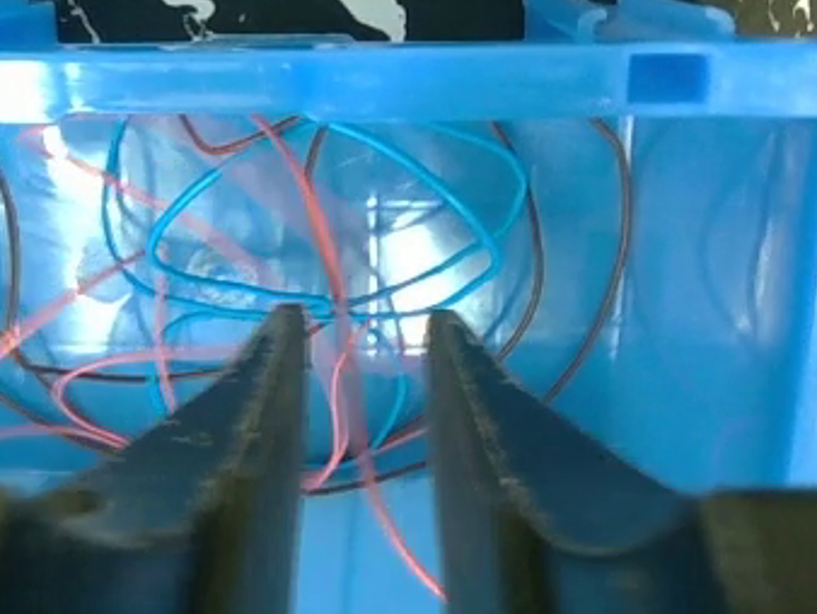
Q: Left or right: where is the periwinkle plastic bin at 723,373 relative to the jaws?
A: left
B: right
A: B
